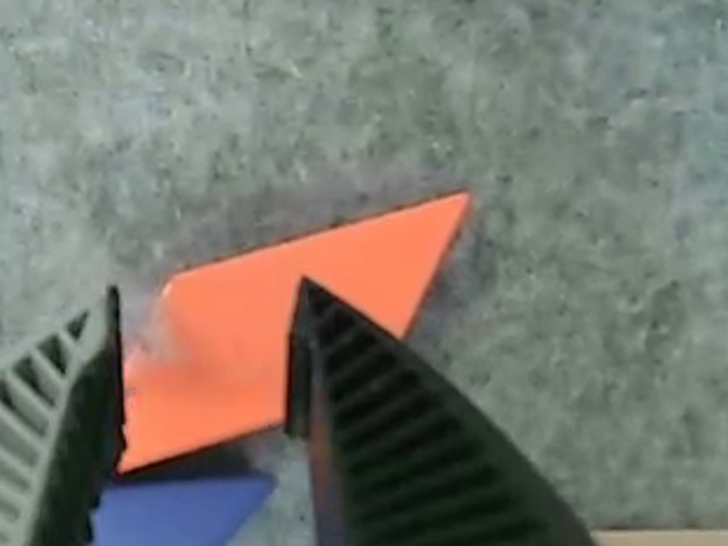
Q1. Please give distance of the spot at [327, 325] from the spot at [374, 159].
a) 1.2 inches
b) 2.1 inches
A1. b

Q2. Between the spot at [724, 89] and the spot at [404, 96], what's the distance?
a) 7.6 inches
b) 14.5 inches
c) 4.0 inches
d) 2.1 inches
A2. d

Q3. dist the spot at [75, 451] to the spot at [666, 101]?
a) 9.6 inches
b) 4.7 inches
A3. b

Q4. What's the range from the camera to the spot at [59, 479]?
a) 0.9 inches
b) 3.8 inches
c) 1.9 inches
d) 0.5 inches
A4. b

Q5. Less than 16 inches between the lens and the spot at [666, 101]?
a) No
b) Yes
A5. b

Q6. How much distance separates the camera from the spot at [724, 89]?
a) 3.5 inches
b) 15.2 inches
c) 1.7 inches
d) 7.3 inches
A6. d

